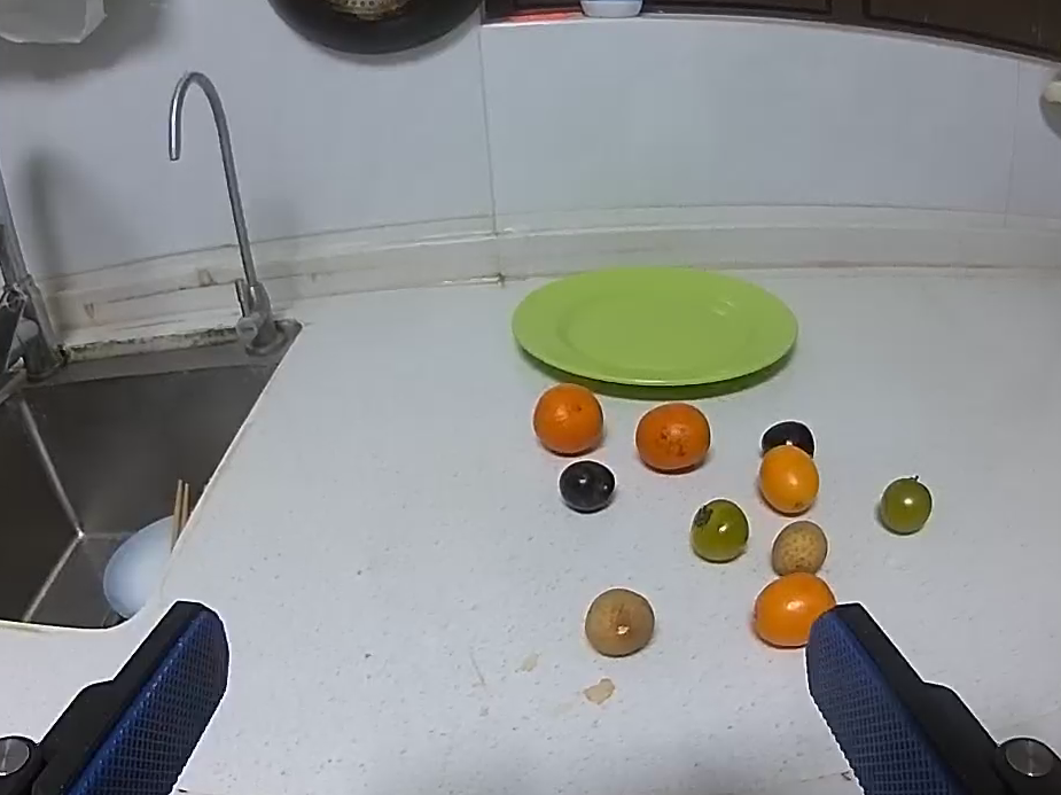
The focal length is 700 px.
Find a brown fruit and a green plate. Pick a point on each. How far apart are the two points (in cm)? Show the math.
Brown fruit: pixel (618, 620), depth ≈ 26.8 cm
Green plate: pixel (655, 329), depth ≈ 53.4 cm
Offset across the image ≈ 15.9 cm
Depth offset = 53.4 - 26.8 = 26.6 cm
Total distance = √(offset across the image² + depth offset²) = √(15.9² + 26.6²) = 31.0 cm
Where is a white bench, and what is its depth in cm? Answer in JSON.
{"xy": [412, 547], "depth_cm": 34.4}
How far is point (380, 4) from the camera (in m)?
0.511
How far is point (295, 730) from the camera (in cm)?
24.9
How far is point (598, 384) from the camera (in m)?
0.471
